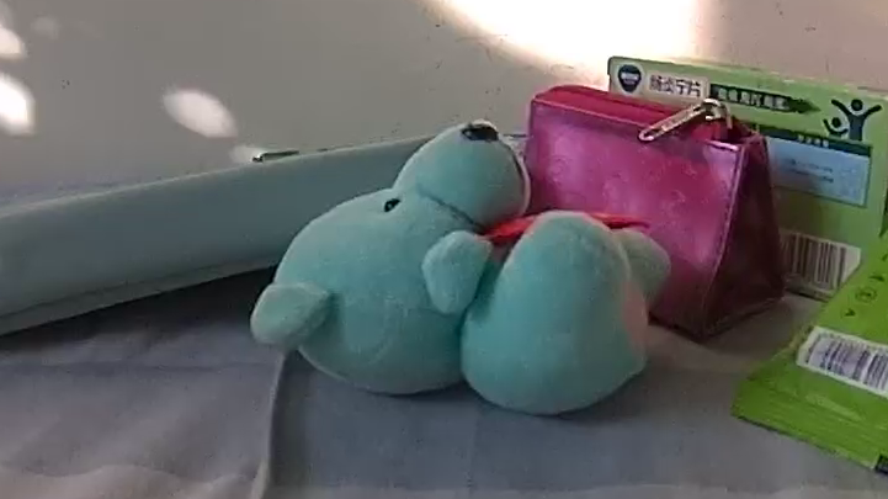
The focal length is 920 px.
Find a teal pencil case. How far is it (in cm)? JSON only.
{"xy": [111, 259], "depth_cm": 28.1}
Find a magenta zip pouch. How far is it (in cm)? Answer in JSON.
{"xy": [661, 202], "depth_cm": 30.4}
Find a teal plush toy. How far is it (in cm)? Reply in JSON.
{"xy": [445, 296], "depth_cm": 22.9}
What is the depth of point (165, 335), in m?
0.303
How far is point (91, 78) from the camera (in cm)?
47.7
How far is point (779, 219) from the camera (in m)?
0.330
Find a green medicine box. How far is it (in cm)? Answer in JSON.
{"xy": [814, 155], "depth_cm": 31.3}
